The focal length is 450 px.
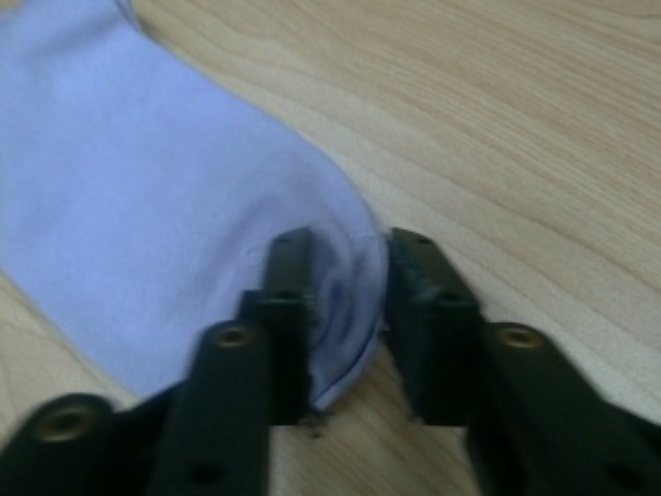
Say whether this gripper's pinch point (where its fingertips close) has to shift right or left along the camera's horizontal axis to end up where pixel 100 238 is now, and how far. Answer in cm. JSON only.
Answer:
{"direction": "left", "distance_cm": 6.3}

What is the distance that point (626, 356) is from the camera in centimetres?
12.1

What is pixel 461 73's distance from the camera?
0.510ft

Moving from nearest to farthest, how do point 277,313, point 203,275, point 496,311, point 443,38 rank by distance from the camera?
point 277,313 → point 203,275 → point 496,311 → point 443,38

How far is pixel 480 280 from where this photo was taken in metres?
0.130

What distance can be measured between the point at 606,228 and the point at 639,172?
0.075 ft

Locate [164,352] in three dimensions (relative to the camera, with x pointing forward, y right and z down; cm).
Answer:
(9.7, -3.7, 2.3)

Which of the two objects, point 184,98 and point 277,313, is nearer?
point 277,313

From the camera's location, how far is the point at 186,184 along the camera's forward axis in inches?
4.61

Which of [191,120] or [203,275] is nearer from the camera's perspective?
[203,275]

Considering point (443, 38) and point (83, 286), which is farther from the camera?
point (443, 38)

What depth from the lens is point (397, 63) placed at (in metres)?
0.158

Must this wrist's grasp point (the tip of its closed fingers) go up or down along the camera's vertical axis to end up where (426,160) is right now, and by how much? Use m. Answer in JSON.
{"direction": "up", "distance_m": 0.034}

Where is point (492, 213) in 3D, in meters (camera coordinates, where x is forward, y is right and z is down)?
(0.137, 0.048, -0.010)

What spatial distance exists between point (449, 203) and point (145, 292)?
0.295 ft

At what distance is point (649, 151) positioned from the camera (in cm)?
14.3

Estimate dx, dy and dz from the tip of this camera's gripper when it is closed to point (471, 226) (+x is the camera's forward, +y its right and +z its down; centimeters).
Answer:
(2.3, 3.9, -1.3)

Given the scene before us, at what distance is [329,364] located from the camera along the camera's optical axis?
0.096 m

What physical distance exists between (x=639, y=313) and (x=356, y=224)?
0.083 m

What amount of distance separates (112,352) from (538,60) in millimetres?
160

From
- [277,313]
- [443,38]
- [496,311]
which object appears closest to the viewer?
[277,313]

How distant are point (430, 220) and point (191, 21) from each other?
118 millimetres

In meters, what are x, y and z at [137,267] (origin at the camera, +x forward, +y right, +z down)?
(0.107, -0.047, 0.005)

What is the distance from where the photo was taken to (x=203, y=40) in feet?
0.540

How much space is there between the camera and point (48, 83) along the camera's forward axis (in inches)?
5.26

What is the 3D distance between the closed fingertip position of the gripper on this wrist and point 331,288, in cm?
1.6

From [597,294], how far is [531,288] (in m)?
0.018
